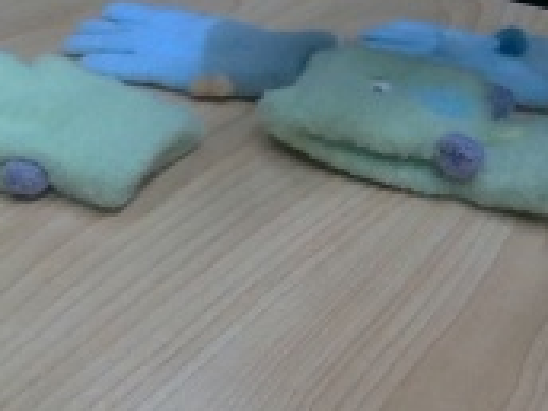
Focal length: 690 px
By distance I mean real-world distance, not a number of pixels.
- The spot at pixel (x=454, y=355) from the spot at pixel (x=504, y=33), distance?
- about 21.1 cm
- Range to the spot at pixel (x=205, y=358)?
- about 17.5 cm
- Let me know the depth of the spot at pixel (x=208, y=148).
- about 27.1 cm
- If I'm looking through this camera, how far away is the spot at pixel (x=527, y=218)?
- about 24.7 cm
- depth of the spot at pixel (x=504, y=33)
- about 35.1 cm
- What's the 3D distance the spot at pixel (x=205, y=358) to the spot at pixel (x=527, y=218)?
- about 12.9 cm
